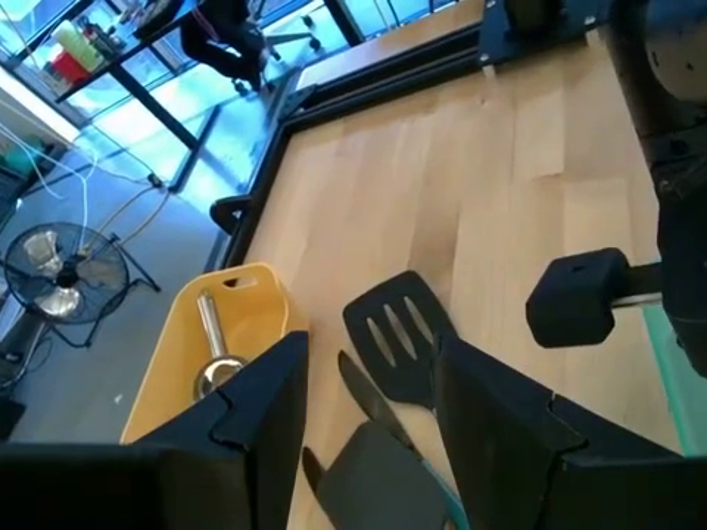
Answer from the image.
### Can you tell how far the spot at (2,299) is from the camera?
A) 294 centimetres
B) 542 centimetres
C) 160 centimetres
D) 87 centimetres
A) 294 centimetres

### How far is the spot at (75,352) from me, looking through this camera?
A) 240 centimetres
B) 139 centimetres
C) 413 centimetres
D) 713 centimetres
A) 240 centimetres

### The spot at (96,343) and the spot at (75,352): distance?
A) 17 centimetres
B) 9 centimetres
C) 30 centimetres
D) 55 centimetres
A) 17 centimetres

### distance from the spot at (111,223) to the spot at (317,404)?
A) 308 centimetres
B) 149 centimetres
A) 308 centimetres

### Tell me the distance from the viewpoint to the spot at (171,211).
A) 35 centimetres
B) 70 centimetres
C) 272 centimetres
D) 138 centimetres
C) 272 centimetres

### For the spot at (435,81) and the spot at (111,223), which is farther from the camera?
A) the spot at (111,223)
B) the spot at (435,81)
A) the spot at (111,223)

### Which has the larger distance to the camera, the spot at (317,404) or the spot at (96,343)?
A) the spot at (96,343)
B) the spot at (317,404)
A) the spot at (96,343)

